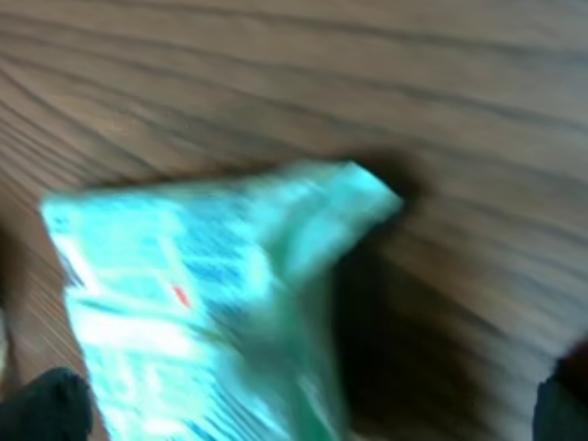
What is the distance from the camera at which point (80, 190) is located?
0.622ft

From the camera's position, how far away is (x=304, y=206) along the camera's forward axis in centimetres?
10.4

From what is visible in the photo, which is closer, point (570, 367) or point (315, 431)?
point (570, 367)

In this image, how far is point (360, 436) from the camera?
0.13 m

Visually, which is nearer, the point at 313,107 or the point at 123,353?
the point at 313,107

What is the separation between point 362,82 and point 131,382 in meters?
0.09

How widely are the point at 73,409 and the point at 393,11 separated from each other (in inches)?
3.17

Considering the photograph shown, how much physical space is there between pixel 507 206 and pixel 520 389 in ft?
0.11

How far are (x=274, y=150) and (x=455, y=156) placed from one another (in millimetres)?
42

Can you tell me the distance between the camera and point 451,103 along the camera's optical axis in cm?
9.3

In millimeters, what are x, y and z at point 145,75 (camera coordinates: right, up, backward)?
(-37, 37, -148)

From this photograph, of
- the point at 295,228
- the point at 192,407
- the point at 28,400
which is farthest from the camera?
the point at 192,407

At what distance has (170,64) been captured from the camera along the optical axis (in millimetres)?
140

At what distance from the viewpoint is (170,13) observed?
134 millimetres

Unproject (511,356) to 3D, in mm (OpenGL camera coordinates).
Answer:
(37, -23, -100)

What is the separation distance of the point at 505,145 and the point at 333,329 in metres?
0.06

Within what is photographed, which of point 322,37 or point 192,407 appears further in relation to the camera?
point 192,407

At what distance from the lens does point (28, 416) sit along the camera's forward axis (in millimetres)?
79

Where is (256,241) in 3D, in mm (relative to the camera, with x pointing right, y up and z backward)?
(-7, -4, -108)

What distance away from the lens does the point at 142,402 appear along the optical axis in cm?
14.2

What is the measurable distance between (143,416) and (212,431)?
2.6cm

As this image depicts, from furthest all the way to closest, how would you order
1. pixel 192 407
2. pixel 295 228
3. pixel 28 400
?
pixel 192 407
pixel 295 228
pixel 28 400

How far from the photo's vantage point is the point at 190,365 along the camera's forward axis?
0.13m
